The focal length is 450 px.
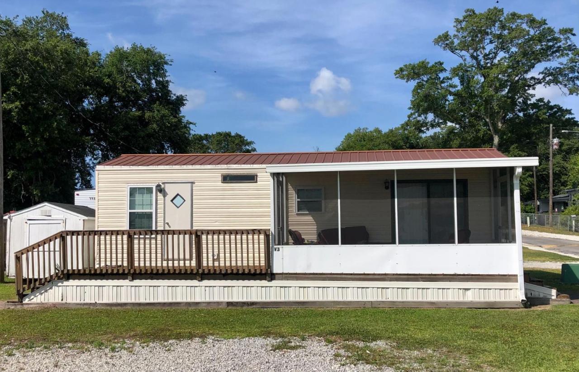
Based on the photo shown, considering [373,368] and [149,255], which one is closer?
[373,368]

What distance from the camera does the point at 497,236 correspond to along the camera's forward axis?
7.71 metres

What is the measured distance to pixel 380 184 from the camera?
838cm

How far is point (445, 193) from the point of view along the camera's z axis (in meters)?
7.90

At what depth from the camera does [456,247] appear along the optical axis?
7.58 meters

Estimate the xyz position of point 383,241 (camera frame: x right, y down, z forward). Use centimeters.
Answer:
(173, 102, 816)

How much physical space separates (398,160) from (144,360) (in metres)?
5.43

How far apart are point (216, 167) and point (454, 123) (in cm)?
3459

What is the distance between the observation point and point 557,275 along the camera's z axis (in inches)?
453

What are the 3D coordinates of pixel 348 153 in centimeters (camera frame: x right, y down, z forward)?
(128, -71, 971)

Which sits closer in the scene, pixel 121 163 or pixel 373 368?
pixel 373 368

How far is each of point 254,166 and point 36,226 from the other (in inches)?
276

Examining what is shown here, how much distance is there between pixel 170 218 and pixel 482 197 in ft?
19.6

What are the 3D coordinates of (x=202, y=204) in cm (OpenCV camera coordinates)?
(-175, 37, 901)

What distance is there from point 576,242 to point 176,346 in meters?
24.5

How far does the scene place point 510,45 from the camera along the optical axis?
37.2 m

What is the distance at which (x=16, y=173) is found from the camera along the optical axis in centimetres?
1877

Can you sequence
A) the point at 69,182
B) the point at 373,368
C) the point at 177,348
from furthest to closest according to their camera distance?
the point at 69,182, the point at 177,348, the point at 373,368

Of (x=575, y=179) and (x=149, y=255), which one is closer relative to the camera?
(x=149, y=255)

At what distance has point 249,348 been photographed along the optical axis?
17.5 feet

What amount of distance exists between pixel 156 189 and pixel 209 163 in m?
1.17

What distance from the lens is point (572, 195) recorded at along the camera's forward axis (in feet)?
118

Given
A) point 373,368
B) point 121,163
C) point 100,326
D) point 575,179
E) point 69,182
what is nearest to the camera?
point 373,368
